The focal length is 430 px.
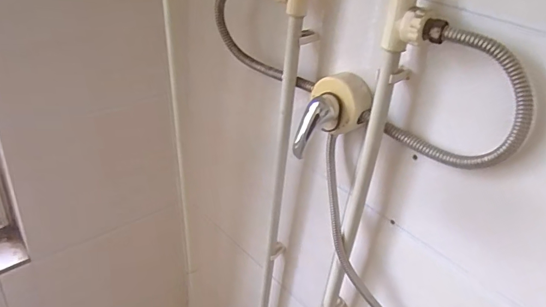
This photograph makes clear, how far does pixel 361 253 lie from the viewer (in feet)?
2.17

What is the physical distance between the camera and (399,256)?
2.009 feet

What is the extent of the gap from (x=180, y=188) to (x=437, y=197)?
63.5 centimetres

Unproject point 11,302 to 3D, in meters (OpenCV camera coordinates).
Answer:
(-0.504, 0.289, 0.843)

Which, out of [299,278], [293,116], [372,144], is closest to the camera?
[372,144]

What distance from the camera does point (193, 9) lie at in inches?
37.42

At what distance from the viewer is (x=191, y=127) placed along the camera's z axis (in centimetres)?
96.2

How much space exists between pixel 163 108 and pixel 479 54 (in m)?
0.65

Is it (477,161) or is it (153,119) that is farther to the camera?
(153,119)

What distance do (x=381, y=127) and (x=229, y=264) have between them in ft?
1.96

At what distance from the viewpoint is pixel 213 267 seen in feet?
3.43

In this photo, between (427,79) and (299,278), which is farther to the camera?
(299,278)

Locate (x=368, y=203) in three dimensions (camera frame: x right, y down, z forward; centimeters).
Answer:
(14.1, 7.4, 62.7)

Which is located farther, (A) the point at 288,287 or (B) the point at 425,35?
(A) the point at 288,287

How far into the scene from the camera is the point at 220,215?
3.221 feet

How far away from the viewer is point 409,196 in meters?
0.58

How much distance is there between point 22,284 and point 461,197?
82.3cm

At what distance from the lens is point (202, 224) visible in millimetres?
1031

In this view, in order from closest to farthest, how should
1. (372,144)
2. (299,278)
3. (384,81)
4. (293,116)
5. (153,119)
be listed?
(384,81), (372,144), (293,116), (299,278), (153,119)

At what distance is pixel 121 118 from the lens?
901 millimetres

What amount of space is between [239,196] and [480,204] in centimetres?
51.3

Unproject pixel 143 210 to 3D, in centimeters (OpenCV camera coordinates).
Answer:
(-30.1, 13.3, 100.3)

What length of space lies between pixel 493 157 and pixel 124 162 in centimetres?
74.4
